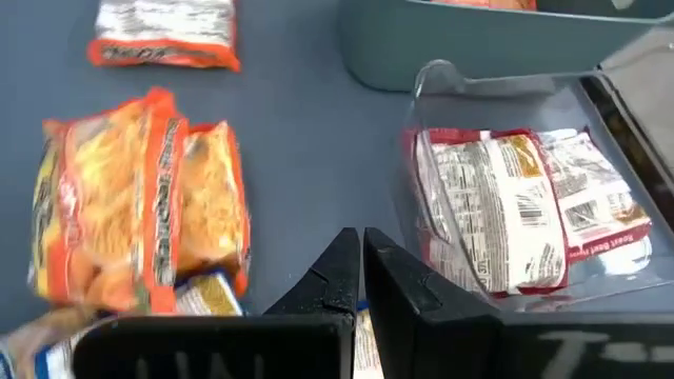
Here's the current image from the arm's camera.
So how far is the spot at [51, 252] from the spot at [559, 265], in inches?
12.5 inches
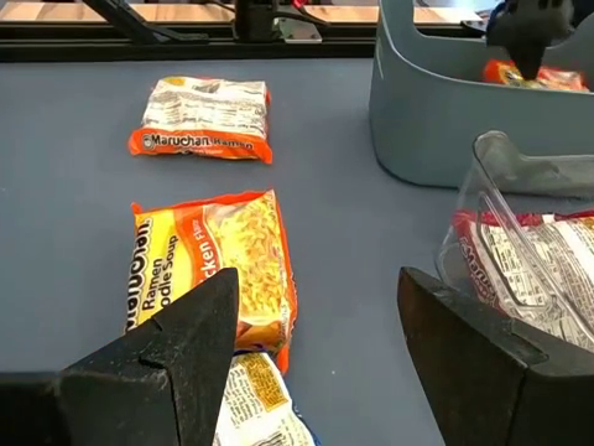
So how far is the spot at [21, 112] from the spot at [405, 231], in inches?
15.7 inches
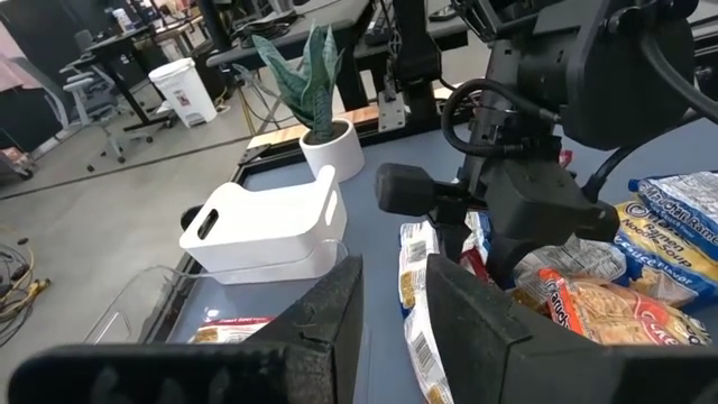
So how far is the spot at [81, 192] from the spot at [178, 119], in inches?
51.1 inches
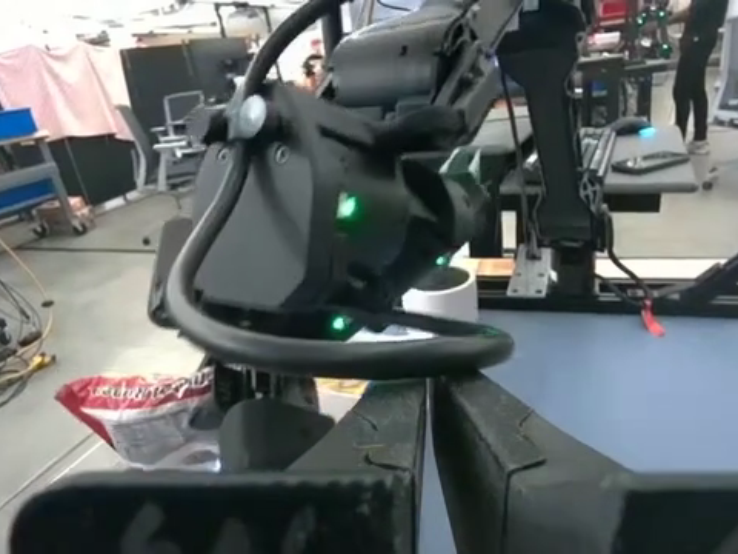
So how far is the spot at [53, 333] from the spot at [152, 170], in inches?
72.7 inches
